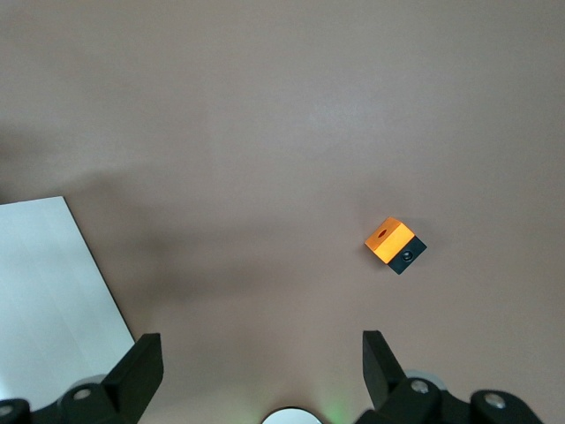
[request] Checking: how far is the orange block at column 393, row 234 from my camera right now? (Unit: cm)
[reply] 58.9 cm
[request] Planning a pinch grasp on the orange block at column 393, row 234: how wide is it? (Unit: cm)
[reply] 7.0 cm
